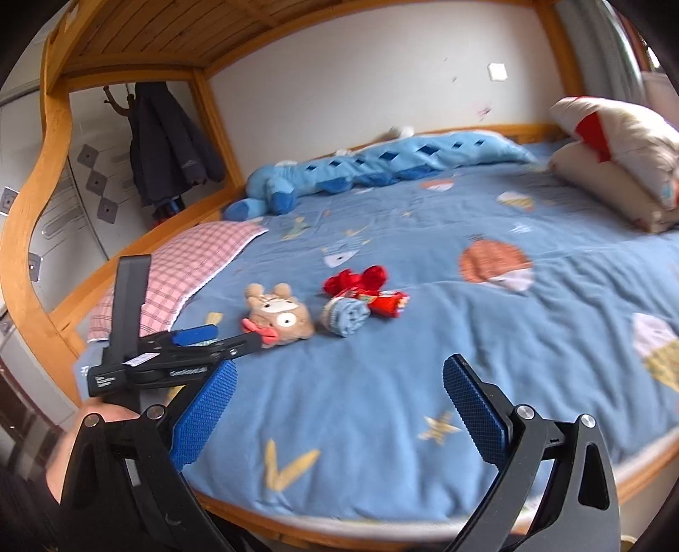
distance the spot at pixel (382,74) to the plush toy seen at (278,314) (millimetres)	1267
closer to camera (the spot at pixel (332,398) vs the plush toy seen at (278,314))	spot at pixel (332,398)
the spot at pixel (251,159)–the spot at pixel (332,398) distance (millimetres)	1435
